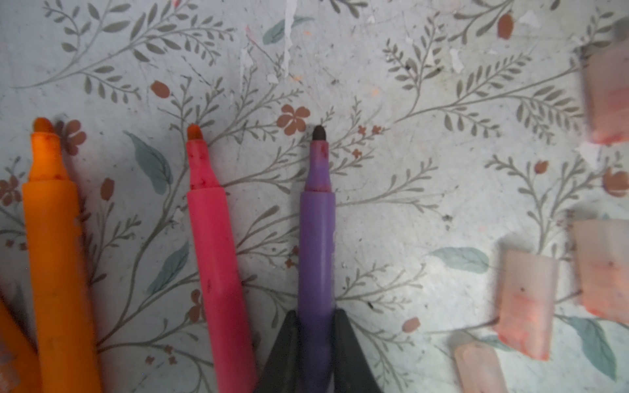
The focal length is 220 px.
straight-line distance point x=491, y=43 to point x=306, y=317 (cm): 13.5
point x=175, y=46 z distance from camera (cm): 10.1
point x=306, y=317 distance from lens (cm): 8.6
distance from camera to point x=238, y=254 (cm): 10.0
sensor-to-point x=103, y=227 distance (cm): 10.1
